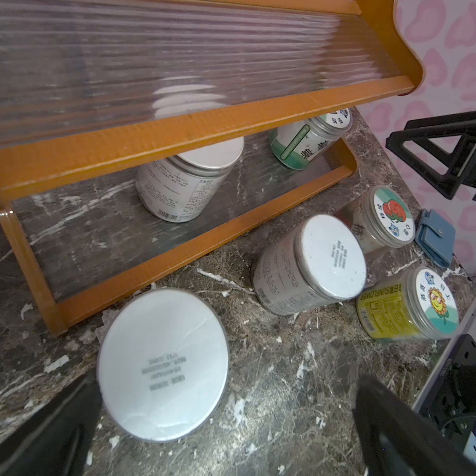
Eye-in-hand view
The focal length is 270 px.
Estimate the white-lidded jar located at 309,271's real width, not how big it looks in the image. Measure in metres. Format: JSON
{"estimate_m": 0.078}
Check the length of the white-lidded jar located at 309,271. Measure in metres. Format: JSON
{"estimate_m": 0.124}
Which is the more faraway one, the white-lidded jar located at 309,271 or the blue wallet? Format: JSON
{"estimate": "blue wallet"}
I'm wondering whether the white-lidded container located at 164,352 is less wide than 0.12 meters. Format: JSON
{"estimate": true}
